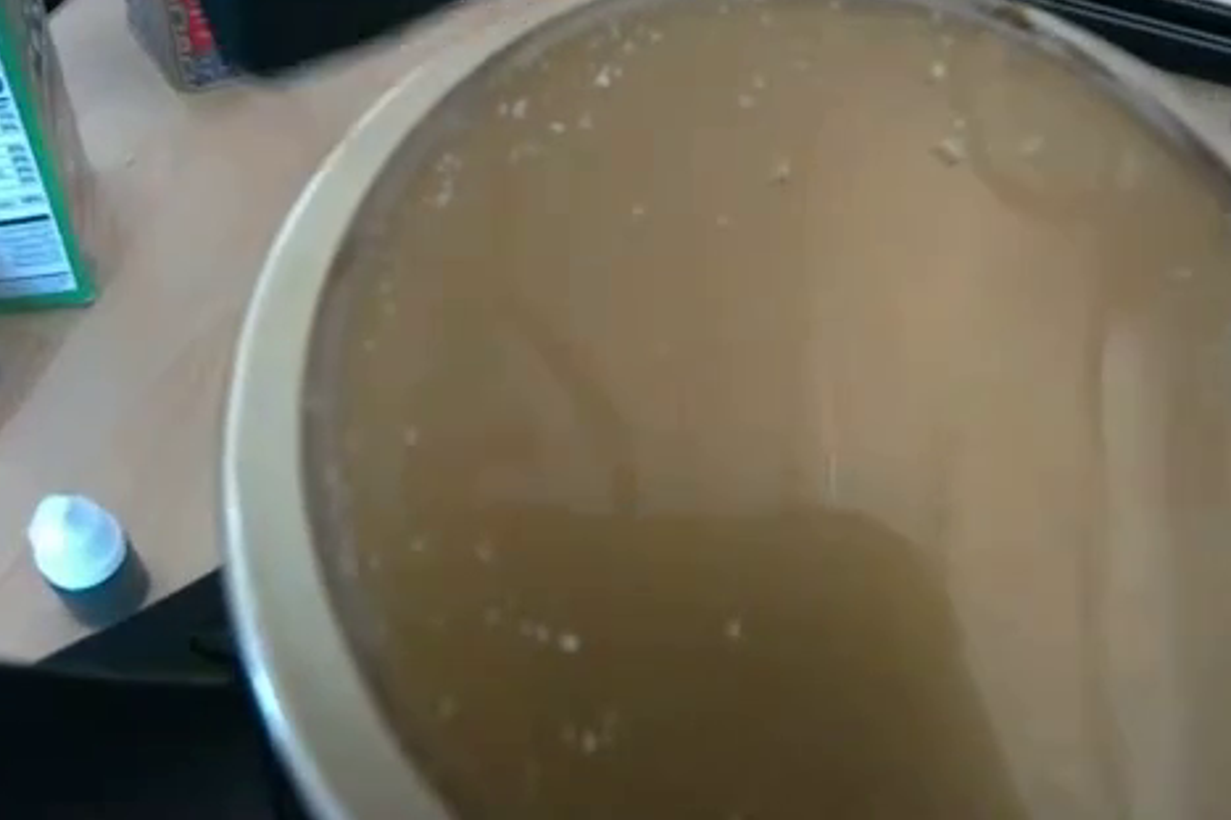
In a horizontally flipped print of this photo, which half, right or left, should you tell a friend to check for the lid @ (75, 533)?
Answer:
right
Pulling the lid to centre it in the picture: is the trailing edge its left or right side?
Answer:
left
